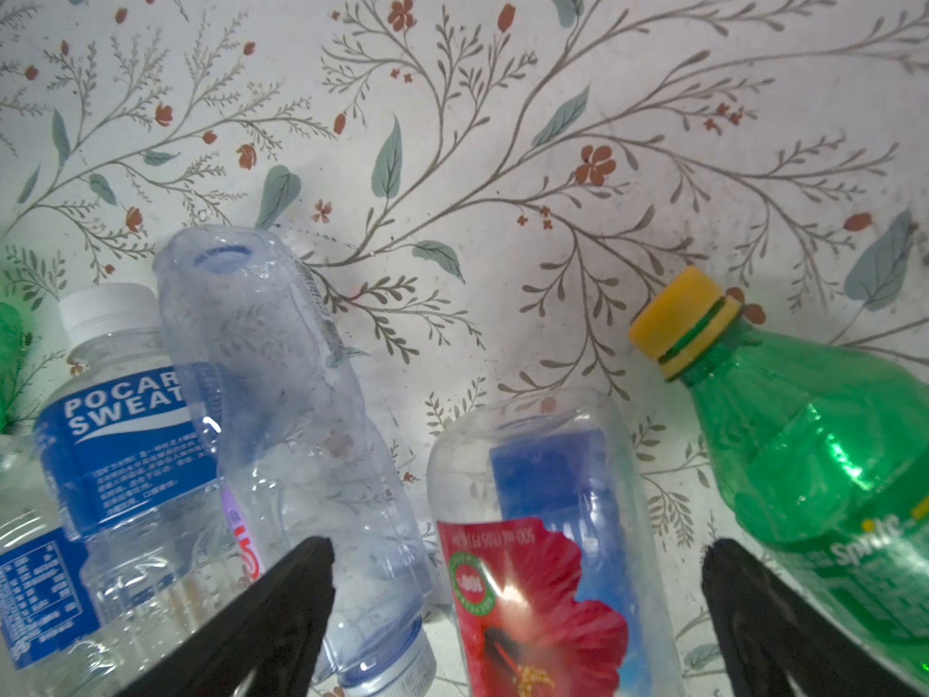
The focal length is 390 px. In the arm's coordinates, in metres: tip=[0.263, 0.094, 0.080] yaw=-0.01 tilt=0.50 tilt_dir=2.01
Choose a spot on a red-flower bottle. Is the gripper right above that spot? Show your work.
Red-flower bottle: pixel (535, 574)
Spot straight below the gripper: (529, 547)
Offset right in the image ≈ 0.001 m
Offset up in the image ≈ -0.007 m
Image right, in the arm's axes = (cos(yaw), sin(yaw)) = (cos(-0.01), sin(-0.01)) = (1.000, -0.010)
Image up, in the arm's axes = (-sin(yaw), cos(yaw)) = (0.010, 1.000)
Move = offset right × image right + offset up × image up = 0.001 × (1.000, -0.010) + (-0.007) × (0.010, 1.000) = (0.001, -0.007) m
Target = tip + move = (0.263, 0.094) + (0.001, -0.007) = (0.264, 0.087) m
Distance to move = √(0.001² + (-0.007)²) = 0.007 m
Lined up (within 0.02 m)? 0.007 < 0.02, so yes
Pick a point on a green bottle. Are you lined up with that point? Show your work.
Green bottle: pixel (860, 482)
Spot straight below the gripper: (529, 547)
Offset right in the image ≈ 0.079 m
Offset up in the image ≈ 0.020 m
Image right, in the arm's axes = (cos(yaw), sin(yaw)) = (cos(-0.01), sin(-0.01)) = (1.000, -0.010)
Image up, in the arm's axes = (-sin(yaw), cos(yaw)) = (0.010, 1.000)
Move = offset right × image right + offset up × image up = 0.079 × (1.000, -0.010) + 0.020 × (0.010, 1.000) = (0.079, 0.019) m
Target = tip + move = (0.263, 0.094) + (0.079, 0.019) = (0.342, 0.113) m
Distance to move = √(0.079² + 0.019²) = 0.081 m
Lined up (within 0.02 m)? 0.081 ≥ 0.02, so no
